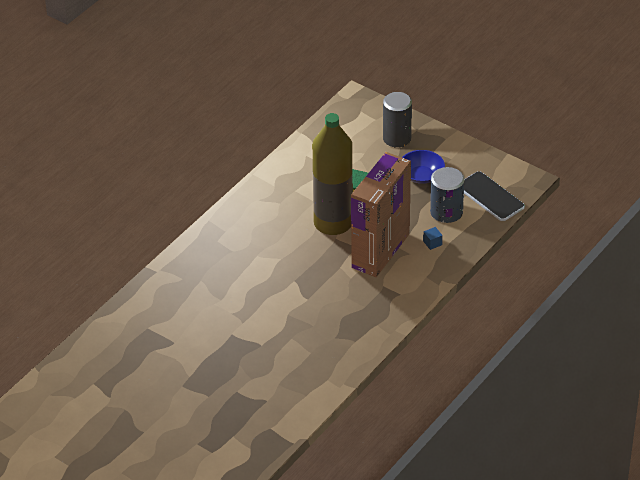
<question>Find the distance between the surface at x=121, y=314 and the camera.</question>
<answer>4.89 m.</answer>
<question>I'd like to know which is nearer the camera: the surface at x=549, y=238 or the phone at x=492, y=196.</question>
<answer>The phone at x=492, y=196.</answer>
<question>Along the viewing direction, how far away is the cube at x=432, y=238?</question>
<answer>5.00 m.</answer>
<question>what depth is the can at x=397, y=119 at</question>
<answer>5.19 m.</answer>
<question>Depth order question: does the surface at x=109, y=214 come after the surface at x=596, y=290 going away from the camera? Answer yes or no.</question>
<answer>Yes.</answer>
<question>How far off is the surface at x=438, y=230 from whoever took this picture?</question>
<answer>5.01 m.</answer>
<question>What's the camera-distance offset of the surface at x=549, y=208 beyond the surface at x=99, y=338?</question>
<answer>1.58 m.</answer>
